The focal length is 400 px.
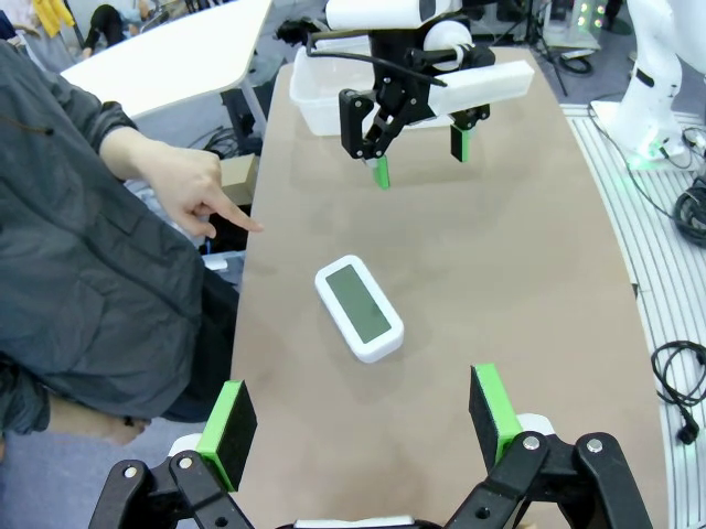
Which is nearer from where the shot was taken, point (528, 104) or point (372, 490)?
point (372, 490)

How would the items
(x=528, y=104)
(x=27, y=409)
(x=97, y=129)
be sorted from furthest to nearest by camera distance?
(x=528, y=104), (x=97, y=129), (x=27, y=409)

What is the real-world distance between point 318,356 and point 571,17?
2.77 meters

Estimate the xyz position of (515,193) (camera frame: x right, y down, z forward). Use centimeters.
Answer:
(25.8, -12.5, 60.9)

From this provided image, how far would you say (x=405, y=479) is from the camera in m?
0.44

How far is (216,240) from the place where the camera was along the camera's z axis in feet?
5.44

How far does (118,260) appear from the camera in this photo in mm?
500

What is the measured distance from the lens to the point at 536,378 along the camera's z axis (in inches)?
18.63

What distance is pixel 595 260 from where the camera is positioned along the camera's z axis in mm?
536

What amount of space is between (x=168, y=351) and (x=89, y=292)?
6.99 inches

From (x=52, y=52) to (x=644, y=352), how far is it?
424.3cm

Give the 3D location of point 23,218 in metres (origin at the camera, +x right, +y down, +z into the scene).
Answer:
(-0.399, -0.062, 0.359)

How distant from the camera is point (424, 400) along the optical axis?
483mm

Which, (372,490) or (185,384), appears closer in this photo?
(372,490)

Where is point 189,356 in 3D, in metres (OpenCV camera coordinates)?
(-0.286, 0.147, 0.636)

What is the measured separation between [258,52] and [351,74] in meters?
2.16

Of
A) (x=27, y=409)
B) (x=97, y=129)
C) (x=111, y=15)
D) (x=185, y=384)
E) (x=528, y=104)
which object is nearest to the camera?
(x=27, y=409)

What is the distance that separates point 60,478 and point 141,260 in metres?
1.65

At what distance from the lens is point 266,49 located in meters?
2.49

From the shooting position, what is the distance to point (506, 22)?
6.932 ft

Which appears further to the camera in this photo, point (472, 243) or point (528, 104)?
point (528, 104)

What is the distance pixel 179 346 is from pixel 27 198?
1.125 ft

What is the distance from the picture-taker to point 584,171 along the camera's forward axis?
0.61 m
